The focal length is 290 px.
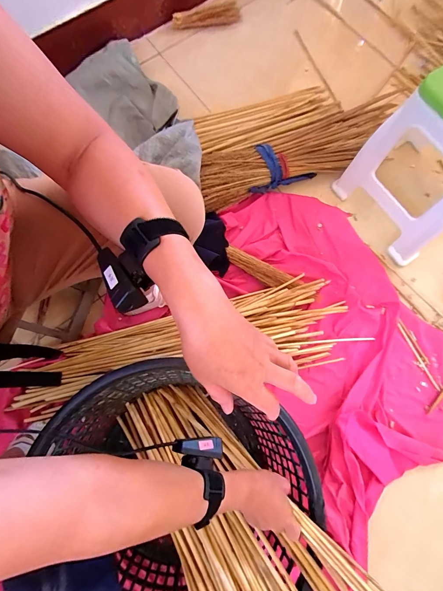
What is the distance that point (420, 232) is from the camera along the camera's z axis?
70.9 centimetres

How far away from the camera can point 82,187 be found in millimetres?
296

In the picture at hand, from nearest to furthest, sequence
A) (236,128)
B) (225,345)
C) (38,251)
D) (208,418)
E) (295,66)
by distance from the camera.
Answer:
(225,345) → (38,251) → (208,418) → (236,128) → (295,66)

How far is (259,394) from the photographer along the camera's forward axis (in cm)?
26.8

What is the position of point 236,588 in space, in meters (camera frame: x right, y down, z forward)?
(0.024, 0.473, 0.439)

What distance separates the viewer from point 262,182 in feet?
2.695

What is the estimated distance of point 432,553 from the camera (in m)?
0.595

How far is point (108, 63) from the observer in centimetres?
91.2

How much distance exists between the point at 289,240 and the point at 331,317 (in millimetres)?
248

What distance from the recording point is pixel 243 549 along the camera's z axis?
0.467 meters

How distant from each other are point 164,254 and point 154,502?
0.257 m

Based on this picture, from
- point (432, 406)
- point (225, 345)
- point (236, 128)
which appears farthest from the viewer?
point (236, 128)

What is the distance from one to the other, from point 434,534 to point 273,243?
0.786 metres

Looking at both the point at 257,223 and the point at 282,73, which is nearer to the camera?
the point at 257,223

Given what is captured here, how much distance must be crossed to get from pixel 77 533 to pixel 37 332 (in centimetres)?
56.8

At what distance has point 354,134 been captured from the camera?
844 millimetres

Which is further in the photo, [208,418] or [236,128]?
[236,128]

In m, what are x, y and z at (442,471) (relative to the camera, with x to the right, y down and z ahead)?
(0.531, 0.423, 0.659)

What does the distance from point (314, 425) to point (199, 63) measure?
1.170m

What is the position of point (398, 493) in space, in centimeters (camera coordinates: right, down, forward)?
(41.4, 46.4, 64.0)

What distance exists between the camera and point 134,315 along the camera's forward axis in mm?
739

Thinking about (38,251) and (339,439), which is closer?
(38,251)

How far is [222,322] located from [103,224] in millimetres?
165
